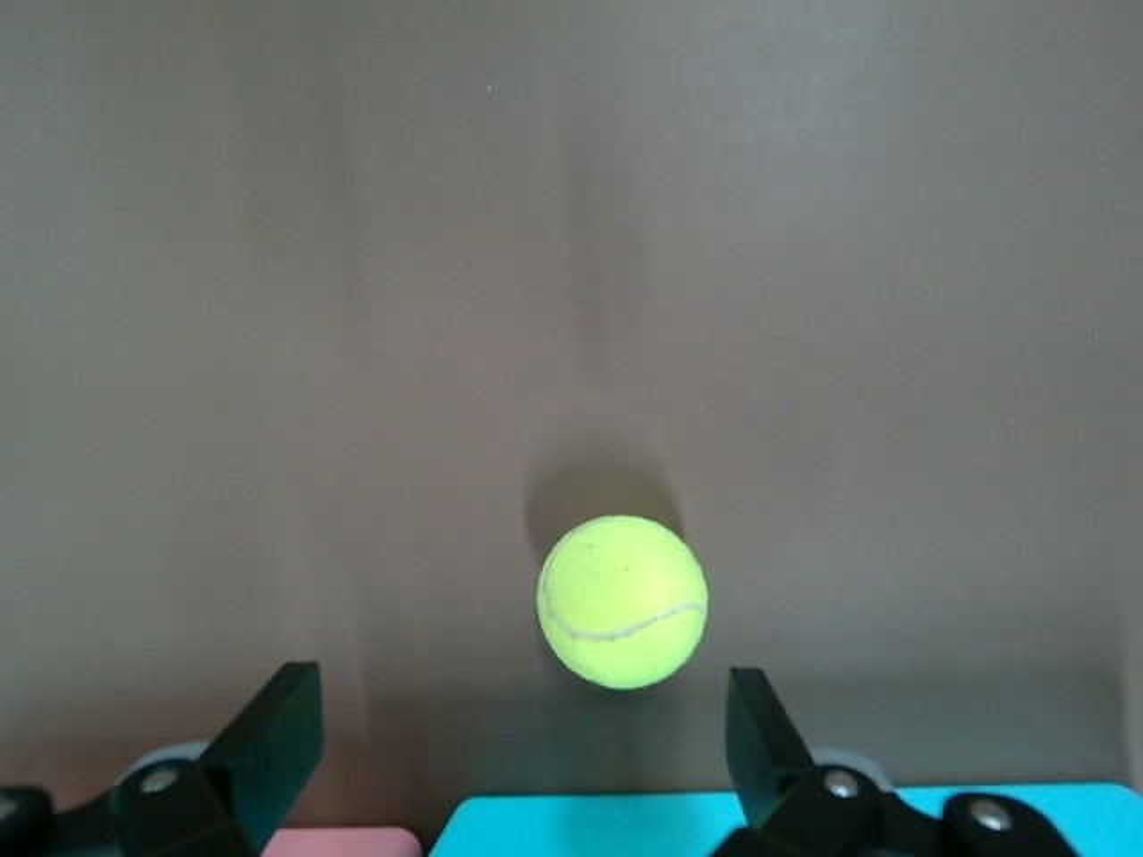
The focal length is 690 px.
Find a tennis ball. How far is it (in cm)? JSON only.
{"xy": [620, 599], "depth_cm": 24.5}
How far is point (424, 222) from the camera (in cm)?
29.2
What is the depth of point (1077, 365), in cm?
27.3
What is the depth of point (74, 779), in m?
0.352
